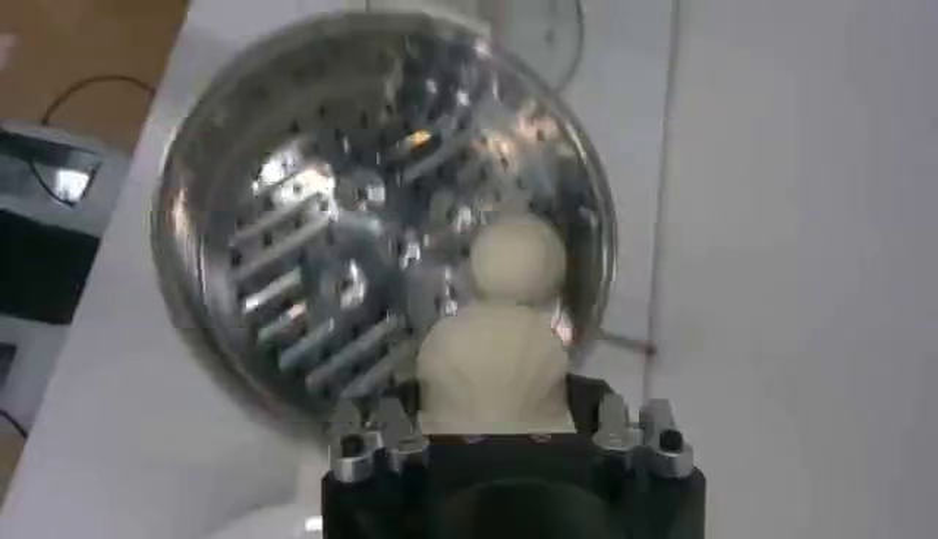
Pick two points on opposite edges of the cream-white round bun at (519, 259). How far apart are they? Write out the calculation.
Real span ~ 7.2 cm
Edge pixels: (471, 259), (564, 259)
Span in the image = 564 - 471 = 93 px
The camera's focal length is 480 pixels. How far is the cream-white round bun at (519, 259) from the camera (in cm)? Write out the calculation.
Depth = focal length * real span / span in the image = 480 * 7.2 / 93 = 37.2 cm
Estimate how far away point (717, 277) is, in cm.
60.8
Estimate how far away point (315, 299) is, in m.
0.351
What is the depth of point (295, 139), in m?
0.371
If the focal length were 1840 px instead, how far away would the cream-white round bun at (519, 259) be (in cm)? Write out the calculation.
Depth = focal length * real span / span in the image = 1840 * 7.2 / 93 = 142.5 cm
